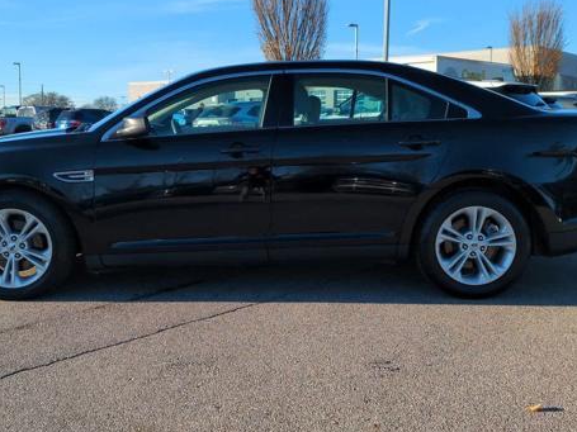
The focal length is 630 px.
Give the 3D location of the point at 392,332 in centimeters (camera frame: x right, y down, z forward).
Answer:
(63, 71, 393)

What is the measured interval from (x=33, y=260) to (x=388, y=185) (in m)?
2.57

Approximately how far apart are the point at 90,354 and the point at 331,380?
1364 millimetres

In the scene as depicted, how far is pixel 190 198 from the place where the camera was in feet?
14.3

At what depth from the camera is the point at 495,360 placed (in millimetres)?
3556

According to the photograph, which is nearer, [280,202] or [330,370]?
[330,370]

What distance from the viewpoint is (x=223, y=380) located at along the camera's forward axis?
3244 millimetres

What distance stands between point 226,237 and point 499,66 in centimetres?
4163

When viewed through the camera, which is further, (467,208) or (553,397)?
(467,208)

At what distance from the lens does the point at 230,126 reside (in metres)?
4.46

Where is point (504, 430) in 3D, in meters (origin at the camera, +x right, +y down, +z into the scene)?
(0.93, 0.93, 2.84)

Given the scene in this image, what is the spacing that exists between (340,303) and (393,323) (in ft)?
1.62

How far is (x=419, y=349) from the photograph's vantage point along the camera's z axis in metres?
3.69

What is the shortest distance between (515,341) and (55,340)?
2.73 metres

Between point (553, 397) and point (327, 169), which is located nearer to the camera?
point (553, 397)

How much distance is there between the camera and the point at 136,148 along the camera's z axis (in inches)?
171

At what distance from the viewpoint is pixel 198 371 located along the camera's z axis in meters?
3.35

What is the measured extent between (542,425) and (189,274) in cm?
304

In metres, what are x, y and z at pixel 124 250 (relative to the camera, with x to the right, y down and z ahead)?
(-1.15, 0.24, 4.39)

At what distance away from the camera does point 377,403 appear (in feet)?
9.97

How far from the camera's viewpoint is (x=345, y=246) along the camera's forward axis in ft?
14.9
